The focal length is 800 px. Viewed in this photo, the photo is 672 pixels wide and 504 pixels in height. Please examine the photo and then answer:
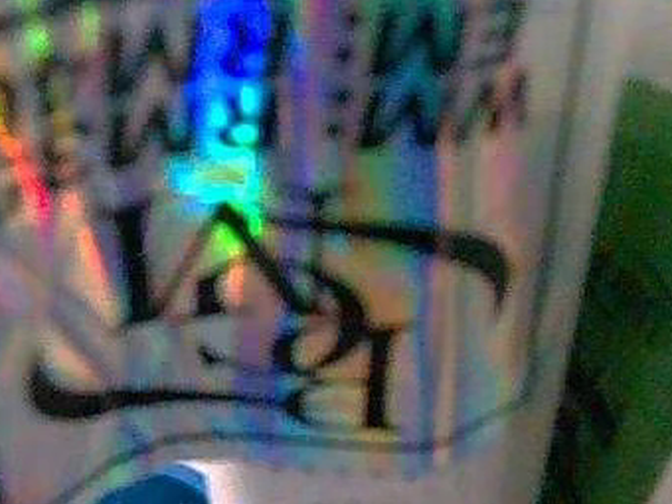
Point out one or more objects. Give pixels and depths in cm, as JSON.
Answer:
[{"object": "shiny label", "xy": [374, 404], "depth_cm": 6.7}]

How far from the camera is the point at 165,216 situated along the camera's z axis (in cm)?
6.0

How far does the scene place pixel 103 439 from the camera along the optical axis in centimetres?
6.8

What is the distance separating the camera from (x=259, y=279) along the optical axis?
6.2 cm

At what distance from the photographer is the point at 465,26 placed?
0.055 m

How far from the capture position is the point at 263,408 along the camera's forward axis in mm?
68

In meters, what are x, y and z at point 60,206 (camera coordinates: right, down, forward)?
(-0.020, -0.003, 0.057)

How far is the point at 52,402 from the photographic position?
0.064 m

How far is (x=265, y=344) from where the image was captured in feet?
0.214

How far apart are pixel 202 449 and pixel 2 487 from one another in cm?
1.7

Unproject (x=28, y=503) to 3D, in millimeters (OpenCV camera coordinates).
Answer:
(-27, 22, 67)

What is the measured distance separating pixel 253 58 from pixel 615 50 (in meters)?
0.027

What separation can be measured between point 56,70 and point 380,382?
0.035 metres

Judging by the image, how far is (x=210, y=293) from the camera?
6.3 cm
